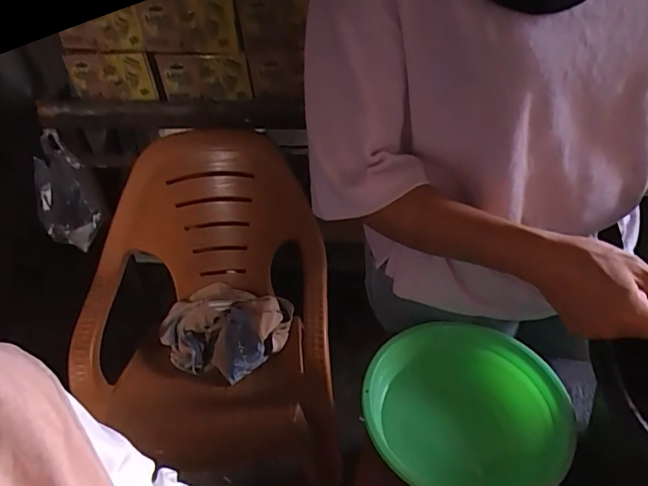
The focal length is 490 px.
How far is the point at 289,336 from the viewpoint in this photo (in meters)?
1.22

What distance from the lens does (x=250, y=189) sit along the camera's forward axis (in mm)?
1286

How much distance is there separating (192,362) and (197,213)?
38.3 centimetres

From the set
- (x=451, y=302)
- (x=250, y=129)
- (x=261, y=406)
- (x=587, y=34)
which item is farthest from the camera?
(x=250, y=129)

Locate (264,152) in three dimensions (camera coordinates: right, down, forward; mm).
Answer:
(-150, -228, 1238)

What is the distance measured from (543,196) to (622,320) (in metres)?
0.16

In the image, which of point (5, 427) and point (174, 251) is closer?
point (5, 427)

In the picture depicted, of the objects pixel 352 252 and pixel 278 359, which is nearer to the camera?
pixel 278 359

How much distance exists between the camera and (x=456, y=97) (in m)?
0.53

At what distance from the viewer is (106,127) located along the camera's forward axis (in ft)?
4.20

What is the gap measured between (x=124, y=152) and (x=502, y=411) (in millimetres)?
1116

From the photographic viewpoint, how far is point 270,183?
127.8cm

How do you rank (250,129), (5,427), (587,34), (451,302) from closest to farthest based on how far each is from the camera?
1. (5,427)
2. (587,34)
3. (451,302)
4. (250,129)

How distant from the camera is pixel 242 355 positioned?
45.28 inches

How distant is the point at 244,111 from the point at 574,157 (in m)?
0.86

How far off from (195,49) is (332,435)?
0.95 metres

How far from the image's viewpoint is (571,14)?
442 mm

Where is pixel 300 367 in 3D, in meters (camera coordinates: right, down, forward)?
(-0.053, 0.284, 1.114)

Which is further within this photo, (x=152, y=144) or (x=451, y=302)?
(x=152, y=144)

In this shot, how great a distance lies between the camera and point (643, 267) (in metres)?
0.41

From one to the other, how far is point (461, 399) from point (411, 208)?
292 mm

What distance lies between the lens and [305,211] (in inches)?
51.69

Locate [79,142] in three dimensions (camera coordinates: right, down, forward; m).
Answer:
(-0.661, -0.271, 1.324)
